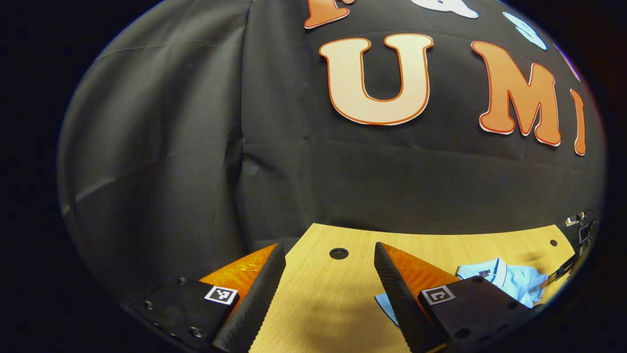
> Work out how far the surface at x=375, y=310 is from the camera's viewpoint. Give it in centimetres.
~27.3 centimetres
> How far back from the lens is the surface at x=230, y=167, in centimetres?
~50.3 centimetres
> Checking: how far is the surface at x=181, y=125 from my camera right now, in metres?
~0.407 metres
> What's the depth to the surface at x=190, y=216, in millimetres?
~440 millimetres
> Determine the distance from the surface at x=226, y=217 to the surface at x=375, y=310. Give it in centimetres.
~48.1 centimetres
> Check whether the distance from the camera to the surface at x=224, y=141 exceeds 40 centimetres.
yes
